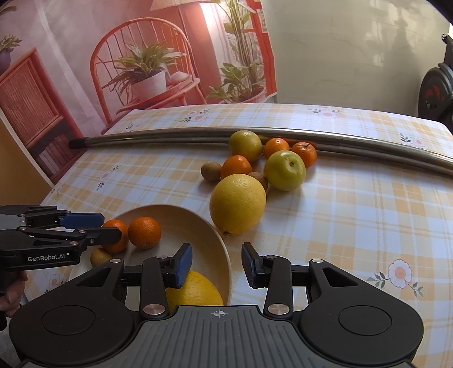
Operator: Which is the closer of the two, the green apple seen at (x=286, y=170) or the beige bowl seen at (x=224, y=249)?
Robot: The beige bowl
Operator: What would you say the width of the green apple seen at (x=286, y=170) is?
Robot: 4.9 cm
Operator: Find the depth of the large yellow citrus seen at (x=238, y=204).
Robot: 19.3 cm
